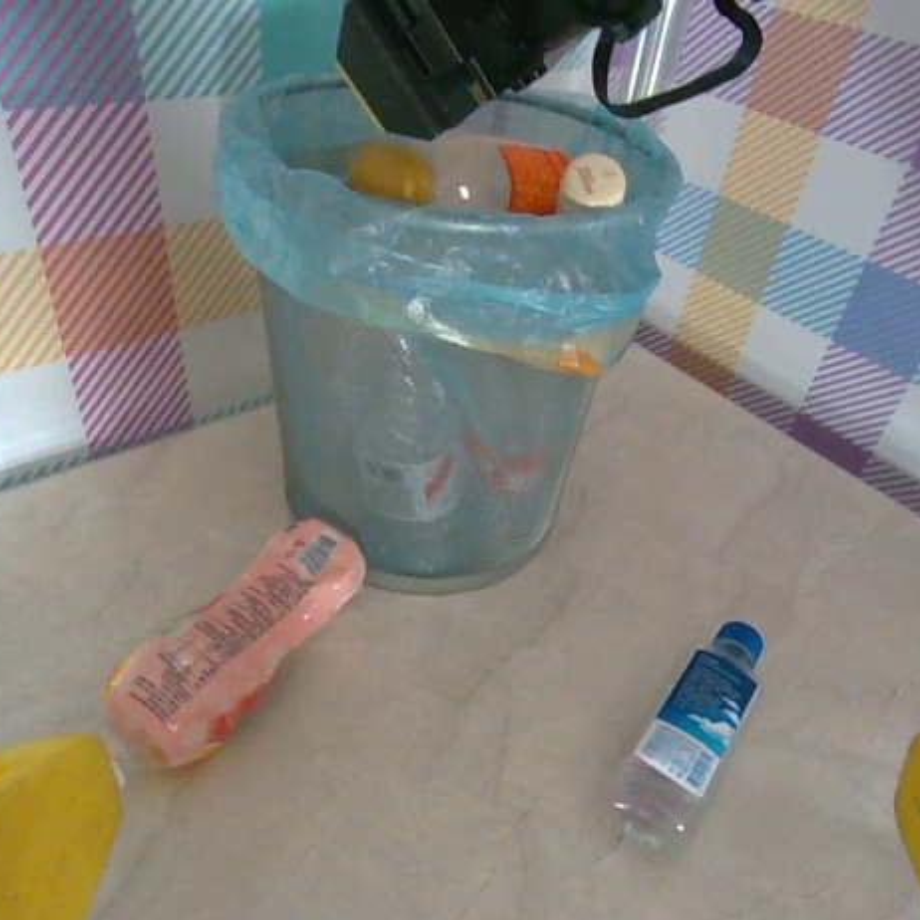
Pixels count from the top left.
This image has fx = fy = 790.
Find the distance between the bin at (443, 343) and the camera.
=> Around 413 millimeters.
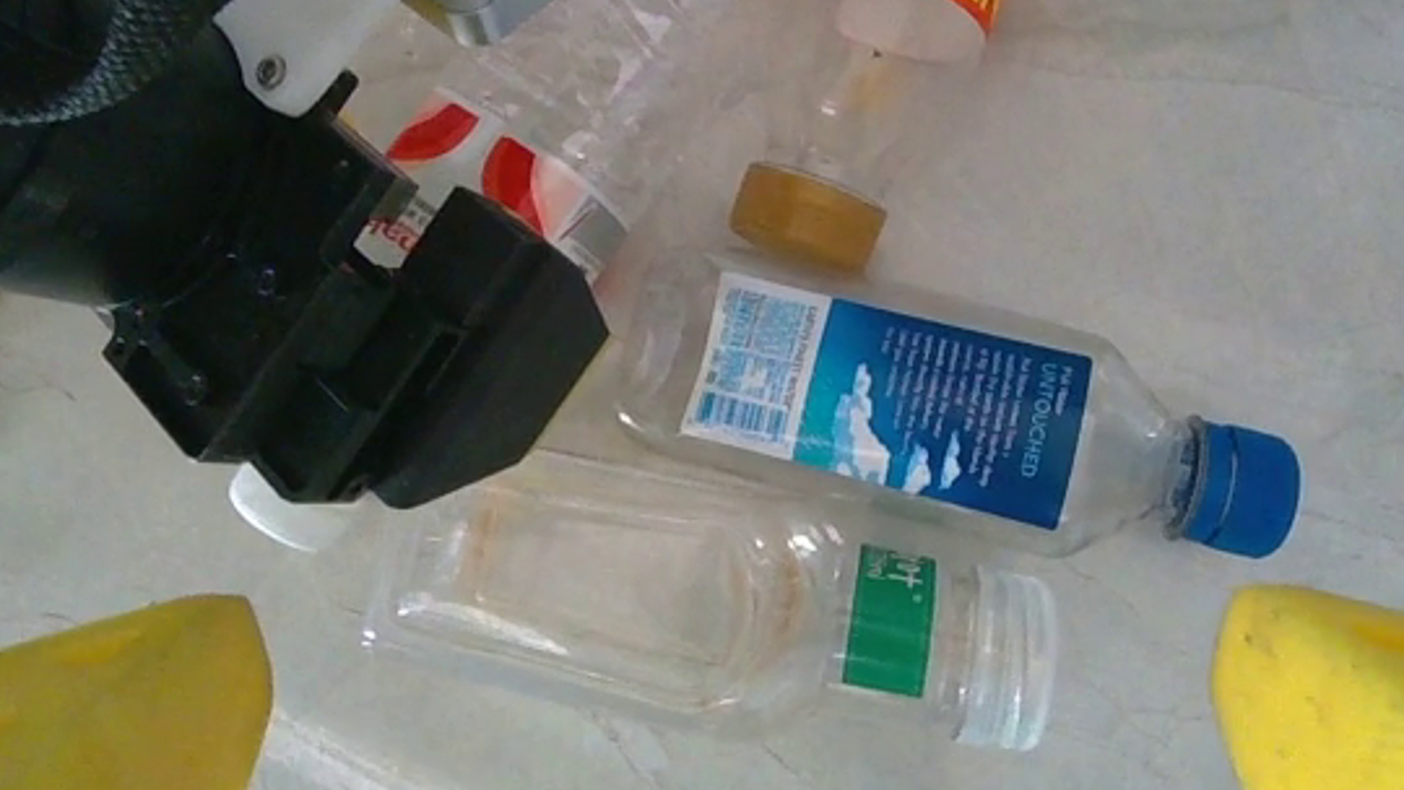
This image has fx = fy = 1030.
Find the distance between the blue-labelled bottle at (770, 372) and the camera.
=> Around 244 millimeters.
